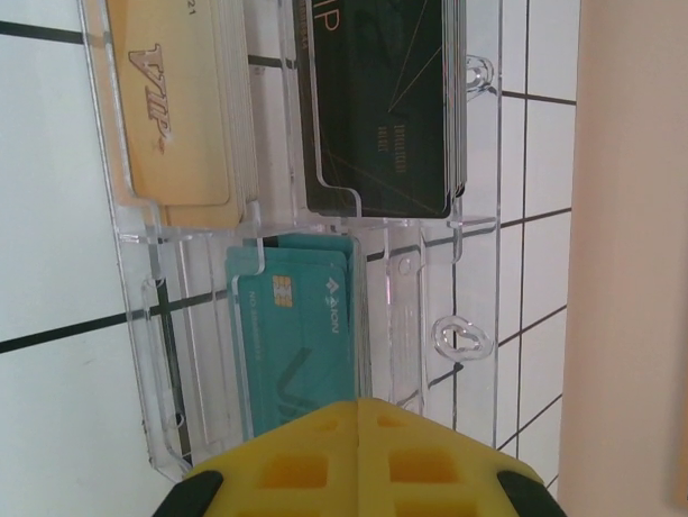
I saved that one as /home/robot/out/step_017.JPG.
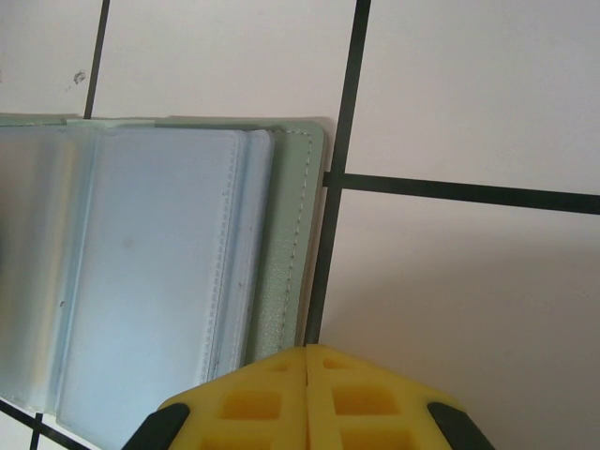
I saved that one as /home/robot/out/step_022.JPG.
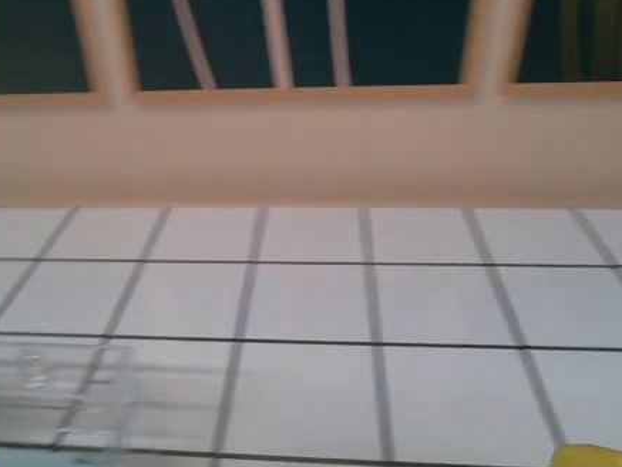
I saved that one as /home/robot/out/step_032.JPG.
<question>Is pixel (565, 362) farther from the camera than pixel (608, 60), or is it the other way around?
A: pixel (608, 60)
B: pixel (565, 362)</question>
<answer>A</answer>
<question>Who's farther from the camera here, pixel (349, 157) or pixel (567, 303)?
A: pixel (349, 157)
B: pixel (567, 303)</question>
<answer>A</answer>
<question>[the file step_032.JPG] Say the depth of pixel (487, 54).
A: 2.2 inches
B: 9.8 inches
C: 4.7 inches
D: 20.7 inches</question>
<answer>D</answer>
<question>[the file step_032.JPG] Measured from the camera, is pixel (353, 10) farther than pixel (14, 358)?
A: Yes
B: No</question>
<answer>A</answer>
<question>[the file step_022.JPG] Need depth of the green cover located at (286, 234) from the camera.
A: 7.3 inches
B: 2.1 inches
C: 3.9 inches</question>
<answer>C</answer>
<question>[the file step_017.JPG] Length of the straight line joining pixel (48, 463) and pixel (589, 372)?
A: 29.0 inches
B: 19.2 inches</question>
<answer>B</answer>
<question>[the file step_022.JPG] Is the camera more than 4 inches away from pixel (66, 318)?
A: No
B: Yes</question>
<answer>B</answer>
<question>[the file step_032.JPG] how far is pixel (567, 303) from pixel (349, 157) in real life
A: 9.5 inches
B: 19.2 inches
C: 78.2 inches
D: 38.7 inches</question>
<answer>A</answer>
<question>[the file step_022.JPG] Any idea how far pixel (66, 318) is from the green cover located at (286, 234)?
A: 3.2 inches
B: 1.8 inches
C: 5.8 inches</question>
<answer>A</answer>
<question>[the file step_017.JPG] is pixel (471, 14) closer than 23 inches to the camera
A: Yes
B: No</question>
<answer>A</answer>
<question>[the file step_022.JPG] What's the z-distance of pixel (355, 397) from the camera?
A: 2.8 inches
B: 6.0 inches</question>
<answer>A</answer>
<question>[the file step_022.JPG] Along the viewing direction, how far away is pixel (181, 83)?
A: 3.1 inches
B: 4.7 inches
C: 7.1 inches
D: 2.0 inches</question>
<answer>B</answer>
